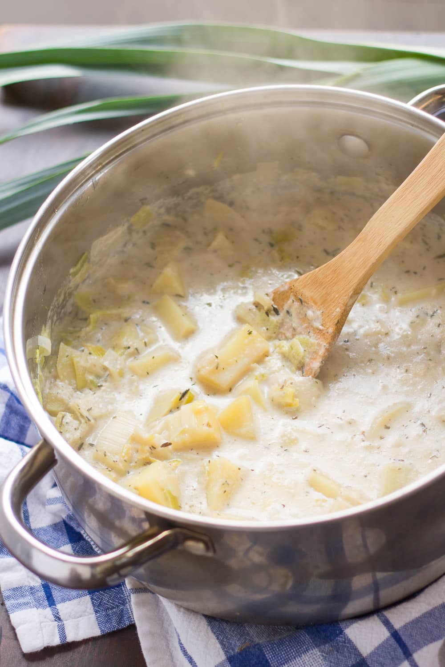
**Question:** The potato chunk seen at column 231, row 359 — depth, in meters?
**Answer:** 0.447 m

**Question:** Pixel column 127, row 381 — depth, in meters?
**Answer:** 0.452 m

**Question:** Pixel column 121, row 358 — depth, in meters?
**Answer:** 0.458 m

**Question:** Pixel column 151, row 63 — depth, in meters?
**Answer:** 0.521 m

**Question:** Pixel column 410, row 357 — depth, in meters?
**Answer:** 0.451 m

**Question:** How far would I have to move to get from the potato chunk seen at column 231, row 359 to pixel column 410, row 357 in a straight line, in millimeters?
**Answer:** 82 mm

